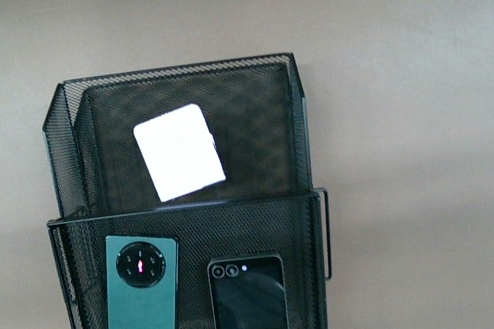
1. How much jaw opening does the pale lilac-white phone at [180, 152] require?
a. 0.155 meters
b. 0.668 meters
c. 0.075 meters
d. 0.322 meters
c
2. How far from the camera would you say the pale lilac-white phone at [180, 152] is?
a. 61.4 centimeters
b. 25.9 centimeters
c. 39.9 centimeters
c
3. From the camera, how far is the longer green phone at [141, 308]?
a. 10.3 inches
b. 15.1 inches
b
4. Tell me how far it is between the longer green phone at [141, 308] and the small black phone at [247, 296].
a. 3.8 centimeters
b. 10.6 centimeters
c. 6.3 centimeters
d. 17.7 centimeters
b
